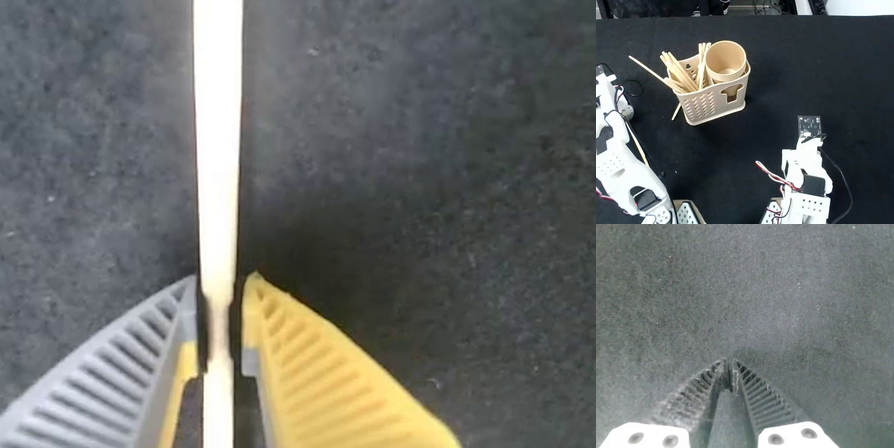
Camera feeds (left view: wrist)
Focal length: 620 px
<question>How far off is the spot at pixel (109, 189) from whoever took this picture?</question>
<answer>4.5 in.</answer>
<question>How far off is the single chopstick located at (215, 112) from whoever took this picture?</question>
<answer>4.4 in.</answer>
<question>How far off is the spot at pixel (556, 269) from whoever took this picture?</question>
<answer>5.2 in.</answer>
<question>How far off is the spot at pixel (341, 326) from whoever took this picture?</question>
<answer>5.4 in.</answer>
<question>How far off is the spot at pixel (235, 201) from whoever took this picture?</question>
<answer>4.8 in.</answer>
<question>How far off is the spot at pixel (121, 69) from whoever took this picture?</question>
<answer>4.1 in.</answer>
